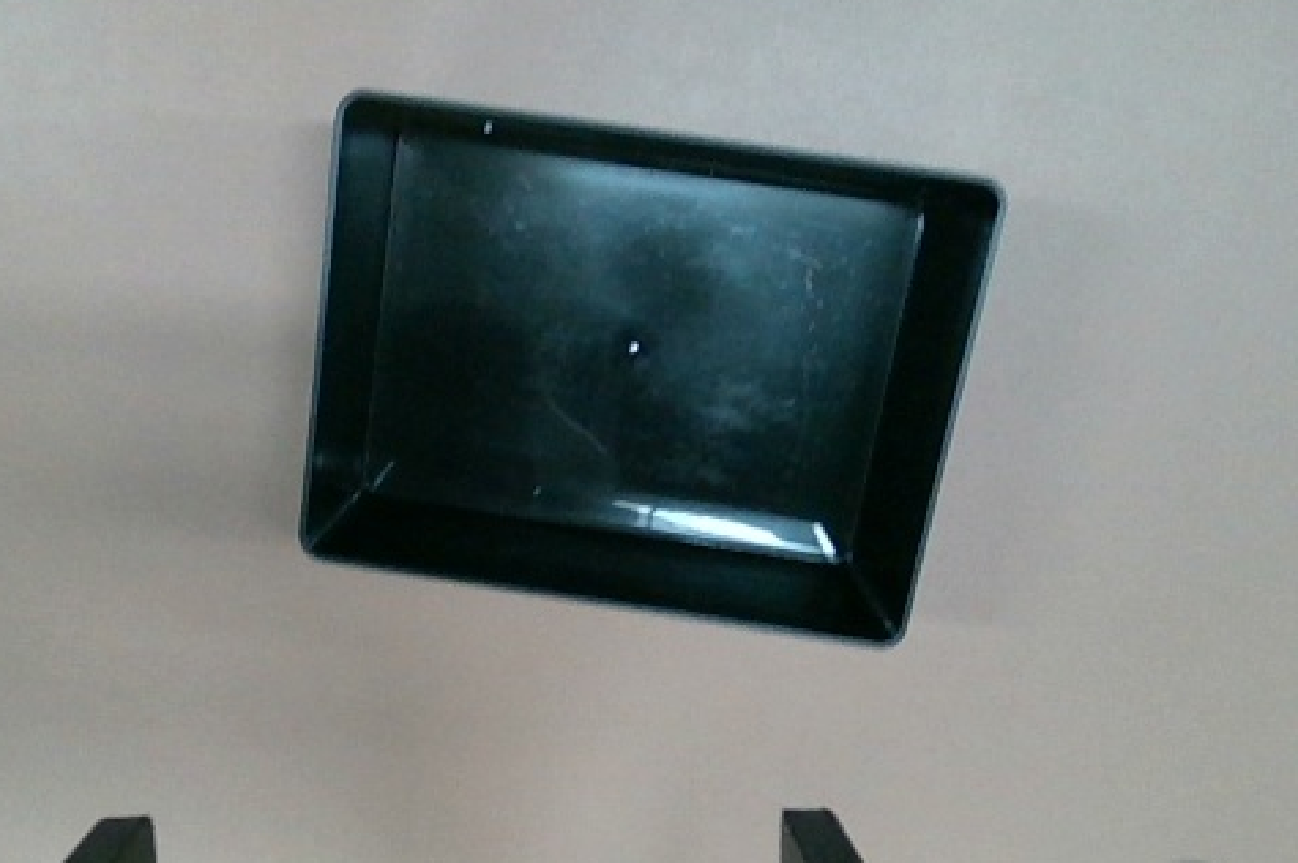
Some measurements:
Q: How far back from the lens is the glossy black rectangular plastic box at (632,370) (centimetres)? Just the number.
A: 63.9
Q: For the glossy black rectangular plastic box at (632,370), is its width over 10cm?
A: yep
